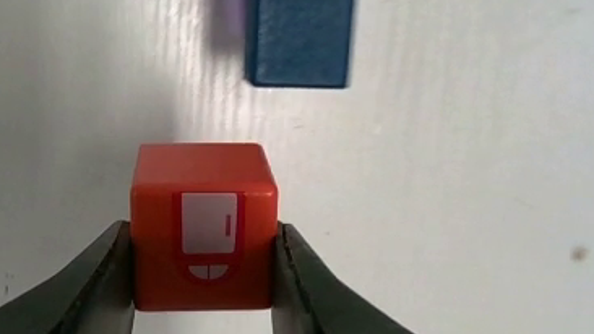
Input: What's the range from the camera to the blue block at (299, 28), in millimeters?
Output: 176 millimeters
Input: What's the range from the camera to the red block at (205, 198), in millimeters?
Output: 126 millimeters
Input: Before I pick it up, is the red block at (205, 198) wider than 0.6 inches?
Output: Yep
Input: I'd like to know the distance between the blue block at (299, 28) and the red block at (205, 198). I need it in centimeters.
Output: 7.1 centimeters
